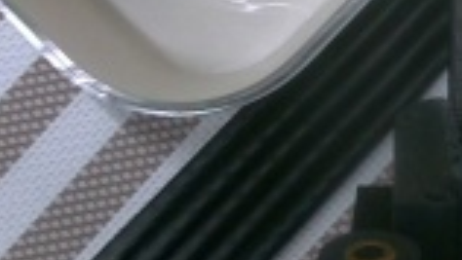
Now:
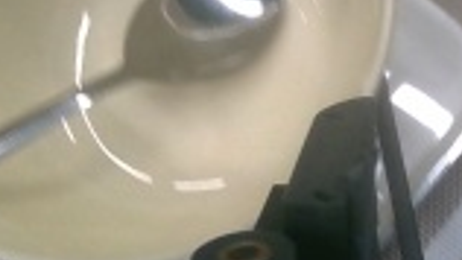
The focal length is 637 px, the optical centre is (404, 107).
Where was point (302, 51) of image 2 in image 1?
out of view
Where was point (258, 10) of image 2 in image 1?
out of view
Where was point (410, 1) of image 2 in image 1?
out of view
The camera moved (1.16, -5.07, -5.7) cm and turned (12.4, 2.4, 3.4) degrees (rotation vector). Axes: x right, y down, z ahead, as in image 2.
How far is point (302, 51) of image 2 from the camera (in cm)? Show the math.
Match in image 1: out of view, so can't triangulate
Depth by eye ≈ 19.3 cm
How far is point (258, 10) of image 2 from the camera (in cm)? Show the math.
Match in image 1: out of view, so can't triangulate
Depth by eye ≈ 18.7 cm
